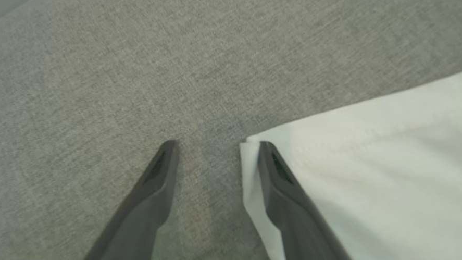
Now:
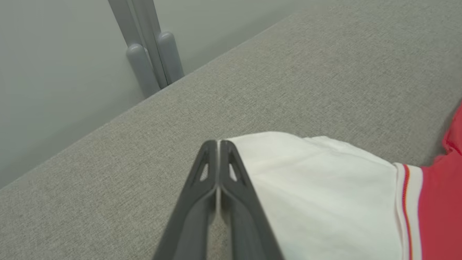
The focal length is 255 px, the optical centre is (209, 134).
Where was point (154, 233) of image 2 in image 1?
hidden
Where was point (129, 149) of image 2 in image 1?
[81, 41]
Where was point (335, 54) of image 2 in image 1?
out of view
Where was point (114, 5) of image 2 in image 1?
out of view
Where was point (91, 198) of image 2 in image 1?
[5, 138]
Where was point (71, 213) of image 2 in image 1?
out of view
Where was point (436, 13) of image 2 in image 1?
out of view
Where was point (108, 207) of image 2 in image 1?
[36, 162]
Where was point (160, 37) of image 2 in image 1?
out of view
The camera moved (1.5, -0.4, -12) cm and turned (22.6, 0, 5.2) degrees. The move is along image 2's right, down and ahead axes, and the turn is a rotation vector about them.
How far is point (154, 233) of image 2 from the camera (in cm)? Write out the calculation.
Same point in image 1: hidden, so can't triangulate
Estimated depth ≈ 19.4 cm
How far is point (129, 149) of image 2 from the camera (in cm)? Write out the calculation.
Same point in image 1: (81, 41)
Lens distortion: small
Corrected for the turn = (81, 41) rotated by (-22.6, 0, -5.2) degrees = (85, 156)
Shift in x = 85 - 129 = -44 px
Pixels from centre = 85 - 209 = -124 px
Depth = (focal length × move right - pixels from centre × move ahead) / shift = (255 × 1.5 - (-124) × (-12)) / (-44) = (382.5 - 1488) / (-44) = -1105.5 / (-44) = 25.1 cm
